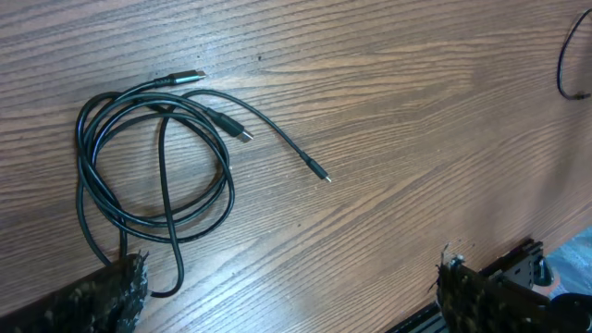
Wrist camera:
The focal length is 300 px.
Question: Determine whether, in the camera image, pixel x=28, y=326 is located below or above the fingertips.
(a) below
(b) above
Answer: a

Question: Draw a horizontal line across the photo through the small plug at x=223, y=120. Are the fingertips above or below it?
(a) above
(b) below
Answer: b

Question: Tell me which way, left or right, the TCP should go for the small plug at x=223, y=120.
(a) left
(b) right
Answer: a

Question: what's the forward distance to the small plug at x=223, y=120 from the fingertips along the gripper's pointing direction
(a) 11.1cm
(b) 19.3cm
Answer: b

